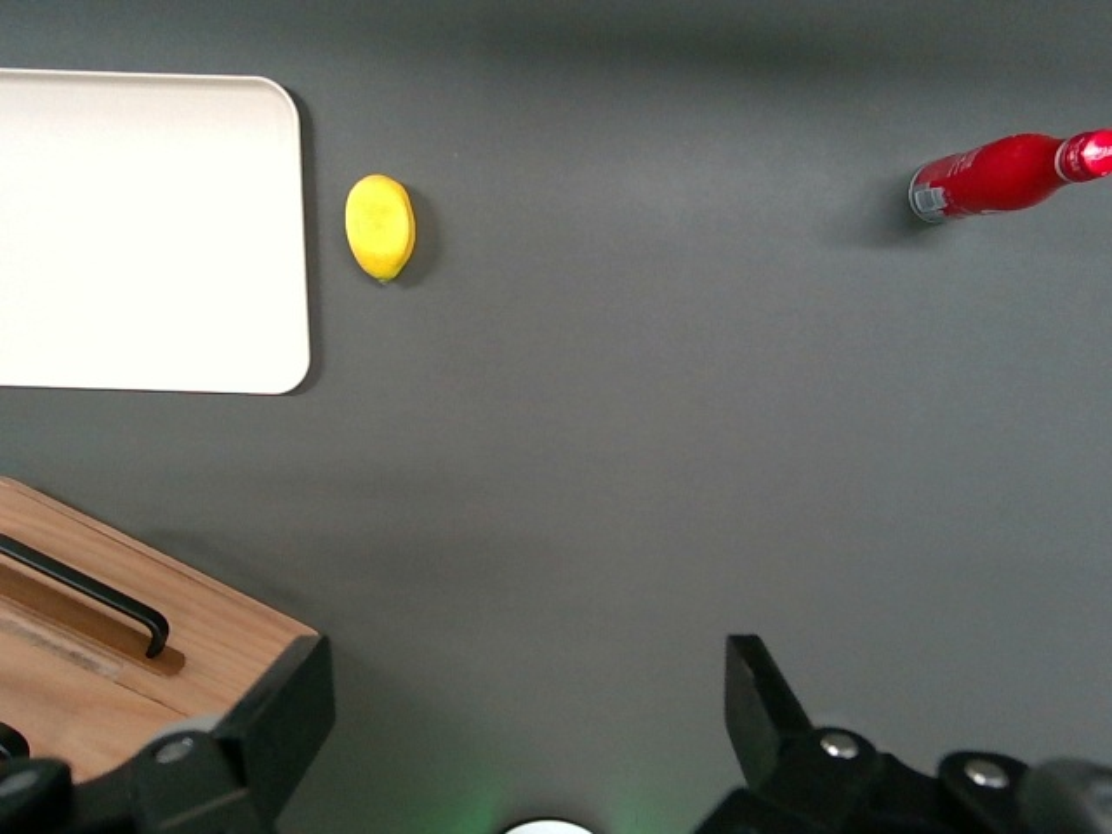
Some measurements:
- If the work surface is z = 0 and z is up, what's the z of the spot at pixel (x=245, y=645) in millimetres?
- Its height is 65 mm.
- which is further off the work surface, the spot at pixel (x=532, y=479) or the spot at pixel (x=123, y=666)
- The spot at pixel (x=123, y=666) is higher.
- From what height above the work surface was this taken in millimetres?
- It's 610 mm up.
